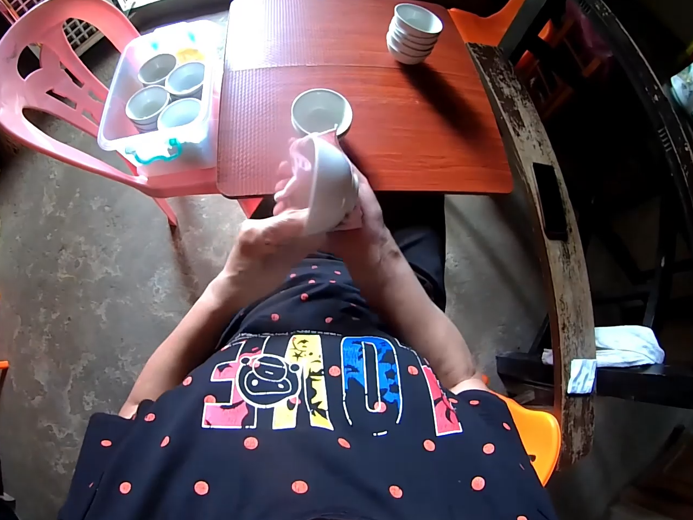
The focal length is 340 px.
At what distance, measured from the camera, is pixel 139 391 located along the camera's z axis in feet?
1.069

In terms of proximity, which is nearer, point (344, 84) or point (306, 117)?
point (306, 117)

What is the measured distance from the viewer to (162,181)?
0.657m

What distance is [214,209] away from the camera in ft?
3.587

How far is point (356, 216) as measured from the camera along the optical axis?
335mm

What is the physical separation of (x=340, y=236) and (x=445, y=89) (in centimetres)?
48.8

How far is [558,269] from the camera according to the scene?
0.642 m

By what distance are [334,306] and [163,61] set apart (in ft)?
2.225

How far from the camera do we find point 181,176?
2.140 feet

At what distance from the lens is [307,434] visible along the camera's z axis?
20.7cm

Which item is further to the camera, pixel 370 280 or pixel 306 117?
pixel 306 117

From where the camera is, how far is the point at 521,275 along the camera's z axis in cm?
121.0

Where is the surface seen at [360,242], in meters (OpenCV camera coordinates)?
(0.015, -0.018, 0.352)

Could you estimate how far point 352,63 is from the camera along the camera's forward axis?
627mm

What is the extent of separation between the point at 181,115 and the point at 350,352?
0.552 m

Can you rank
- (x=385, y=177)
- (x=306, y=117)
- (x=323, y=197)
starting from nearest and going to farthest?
1. (x=323, y=197)
2. (x=306, y=117)
3. (x=385, y=177)

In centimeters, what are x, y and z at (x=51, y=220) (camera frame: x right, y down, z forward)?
(-121.3, -17.7, 98.2)

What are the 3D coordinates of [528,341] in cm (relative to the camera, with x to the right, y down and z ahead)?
(75.1, 32.0, 118.2)

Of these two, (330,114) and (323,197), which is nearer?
(323,197)

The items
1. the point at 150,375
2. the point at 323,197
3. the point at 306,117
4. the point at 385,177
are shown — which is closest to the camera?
the point at 323,197

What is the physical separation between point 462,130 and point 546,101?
46.77 inches

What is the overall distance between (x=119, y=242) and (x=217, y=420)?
1.094m

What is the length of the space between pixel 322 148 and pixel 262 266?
0.406 ft
